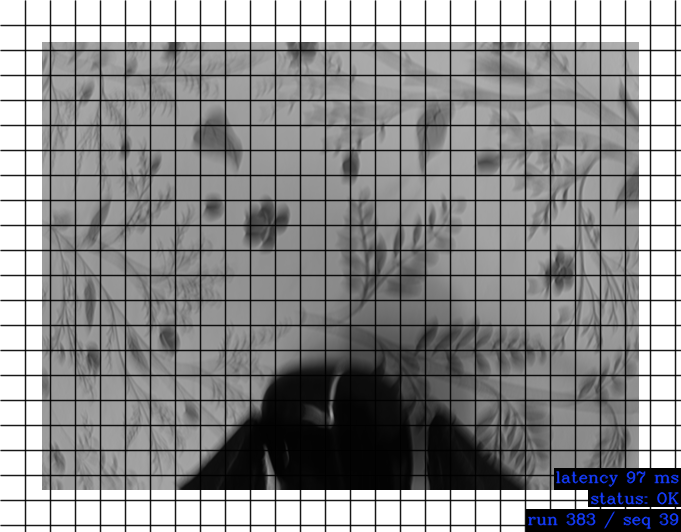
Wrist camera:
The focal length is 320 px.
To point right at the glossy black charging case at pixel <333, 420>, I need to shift 4 mm to the left and 19 mm up.
